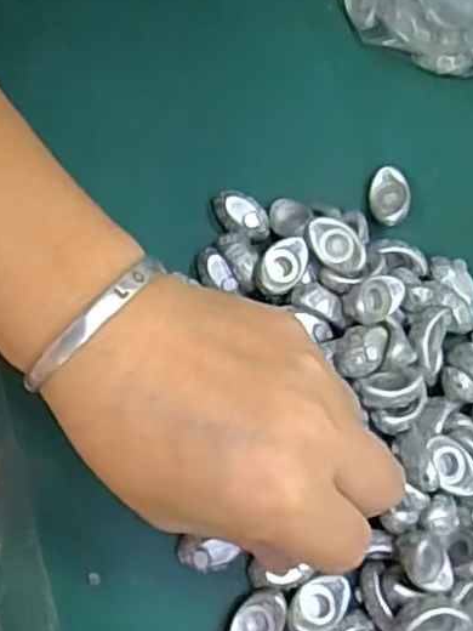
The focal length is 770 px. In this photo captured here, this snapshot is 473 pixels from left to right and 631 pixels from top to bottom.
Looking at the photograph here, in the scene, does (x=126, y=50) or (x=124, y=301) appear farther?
(x=126, y=50)

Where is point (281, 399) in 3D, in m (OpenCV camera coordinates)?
(0.013, 0.024, 0.227)

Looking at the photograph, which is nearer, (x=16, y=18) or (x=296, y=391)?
(x=296, y=391)

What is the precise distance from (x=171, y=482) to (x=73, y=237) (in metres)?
0.077

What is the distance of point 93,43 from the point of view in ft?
1.180

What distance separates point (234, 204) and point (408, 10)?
116 mm

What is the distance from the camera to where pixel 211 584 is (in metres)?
0.297

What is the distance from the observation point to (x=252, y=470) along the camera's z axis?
0.216m

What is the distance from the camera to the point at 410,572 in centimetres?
28.7

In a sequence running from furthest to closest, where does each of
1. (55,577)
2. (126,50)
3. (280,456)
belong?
1. (126,50)
2. (55,577)
3. (280,456)

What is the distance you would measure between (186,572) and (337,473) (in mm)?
93

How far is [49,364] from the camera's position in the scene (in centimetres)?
22.4

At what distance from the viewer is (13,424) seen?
0.300 metres

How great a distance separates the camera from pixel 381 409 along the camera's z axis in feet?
0.962

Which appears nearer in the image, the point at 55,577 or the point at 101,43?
the point at 55,577

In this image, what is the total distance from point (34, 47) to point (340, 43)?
149 millimetres

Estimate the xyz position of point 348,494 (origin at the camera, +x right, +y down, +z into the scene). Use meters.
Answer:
(0.033, 0.053, 0.238)

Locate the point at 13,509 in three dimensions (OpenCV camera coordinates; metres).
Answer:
(-0.084, 0.072, 0.294)

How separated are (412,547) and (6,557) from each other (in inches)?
5.79

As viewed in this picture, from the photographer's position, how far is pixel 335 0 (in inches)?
14.02

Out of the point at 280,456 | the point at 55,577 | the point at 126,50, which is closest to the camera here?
the point at 280,456

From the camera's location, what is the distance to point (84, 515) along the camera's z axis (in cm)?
29.5
